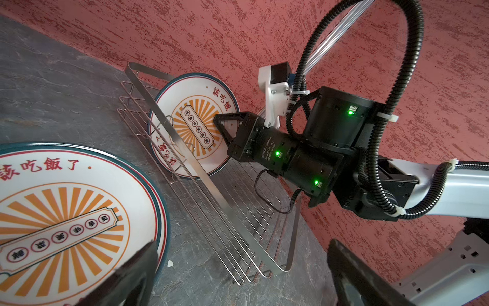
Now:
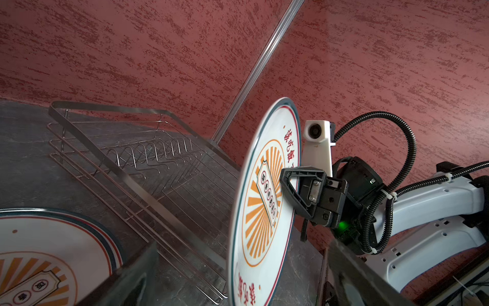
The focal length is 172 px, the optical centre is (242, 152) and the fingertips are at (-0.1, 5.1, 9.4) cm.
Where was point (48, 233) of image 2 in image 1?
[112, 176]
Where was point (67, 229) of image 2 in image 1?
[127, 178]
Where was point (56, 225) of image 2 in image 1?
[119, 171]
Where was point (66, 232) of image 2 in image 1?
[126, 180]
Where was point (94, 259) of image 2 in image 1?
[145, 210]
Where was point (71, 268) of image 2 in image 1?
[126, 212]
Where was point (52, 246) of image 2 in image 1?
[115, 189]
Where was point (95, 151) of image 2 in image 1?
[161, 113]
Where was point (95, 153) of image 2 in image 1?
[158, 116]
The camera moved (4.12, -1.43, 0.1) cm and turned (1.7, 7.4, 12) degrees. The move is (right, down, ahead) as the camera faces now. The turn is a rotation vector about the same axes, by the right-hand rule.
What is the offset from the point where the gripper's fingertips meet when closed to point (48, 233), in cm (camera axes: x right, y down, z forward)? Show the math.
Same point in image 1: (112, 176)
Lens distortion: small
Corrected for the turn = (112, 176) rotated by (-1.7, -7.4, -12) degrees = (82, 217)
Parallax in x = 82 − 48 = 34 px
Pixels from centre = 82 − 242 = -160 px
Depth = (focal length × move right − pixels from centre × move ahead) ÷ parallax = (172 × 4.12 − (-160) × 0.1) ÷ 34 = (708.64 − (-16)) ÷ 34 = 724.64 ÷ 34 = 21.3 cm
Right of the camera ≈ -24.2 cm
Down from the camera ≈ 9.4 cm
Offset = (right, down, depth) − fingertips = (-24.2, 9.4, 21.3) − (-0.1, 5.1, 9.4) = (-24.1, 4.3, 11.9) cm
Between the fingers? no
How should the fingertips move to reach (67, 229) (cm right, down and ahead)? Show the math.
Same point in image 1: (127, 178)
Lens distortion: small
Corrected for the turn = (127, 178) rotated by (-1.7, -7.4, -12) degrees = (100, 215)
Parallax in x = 100 − 67 = 33 px
Pixels from centre = 100 − 242 = -142 px
Depth = (focal length × move right − pixels from centre × move ahead) ÷ parallax = (172 × 4.12 − (-142) × 0.1) ÷ 33 = (708.64 − (-14.2)) ÷ 33 = 722.84 ÷ 33 = 21.9 cm
Right of the camera ≈ -22.4 cm
Down from the camera ≈ 9.3 cm
Offset = (right, down, depth) − fingertips = (-22.4, 9.3, 21.9) − (-0.1, 5.1, 9.4) = (-22.3, 4.2, 12.5) cm
Between the fingers? no
